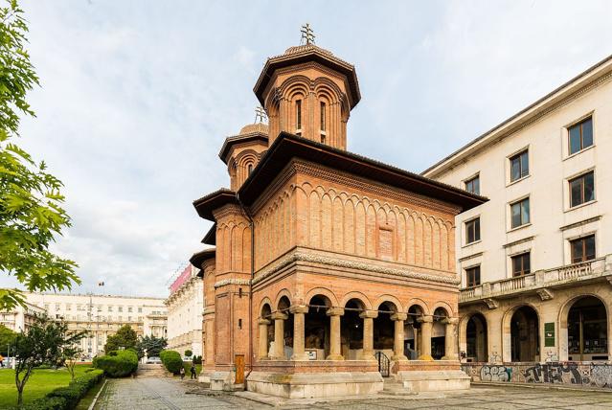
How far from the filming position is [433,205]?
84.2ft

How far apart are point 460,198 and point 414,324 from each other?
7188 mm

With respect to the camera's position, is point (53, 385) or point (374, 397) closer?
point (374, 397)

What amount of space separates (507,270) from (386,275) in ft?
45.6

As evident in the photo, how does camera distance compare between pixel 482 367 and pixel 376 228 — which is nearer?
pixel 376 228

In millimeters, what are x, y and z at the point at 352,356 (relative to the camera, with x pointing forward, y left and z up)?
(26312, -2527, -8174)

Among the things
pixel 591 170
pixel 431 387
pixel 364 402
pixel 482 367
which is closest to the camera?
pixel 364 402

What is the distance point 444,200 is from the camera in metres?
26.1

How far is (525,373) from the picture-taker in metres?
29.4

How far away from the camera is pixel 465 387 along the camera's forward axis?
23.8 m

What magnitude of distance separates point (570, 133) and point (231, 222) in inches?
826

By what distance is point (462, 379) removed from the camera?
23672 mm

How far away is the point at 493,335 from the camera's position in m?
32.6

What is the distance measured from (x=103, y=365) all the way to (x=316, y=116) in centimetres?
3283

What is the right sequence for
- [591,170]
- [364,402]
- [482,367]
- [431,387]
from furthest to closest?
1. [482,367]
2. [591,170]
3. [431,387]
4. [364,402]

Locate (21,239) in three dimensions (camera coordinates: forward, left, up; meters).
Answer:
(9.60, 5.59, -0.67)

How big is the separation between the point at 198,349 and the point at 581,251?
55.4 m

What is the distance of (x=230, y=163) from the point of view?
36.6m

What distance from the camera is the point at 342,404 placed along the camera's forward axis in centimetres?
1755

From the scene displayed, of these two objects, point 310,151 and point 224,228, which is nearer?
point 310,151

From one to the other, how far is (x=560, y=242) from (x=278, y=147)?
18786 millimetres

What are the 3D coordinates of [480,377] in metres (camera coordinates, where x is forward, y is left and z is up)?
(32.91, -11.74, -11.64)

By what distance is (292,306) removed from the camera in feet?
65.7
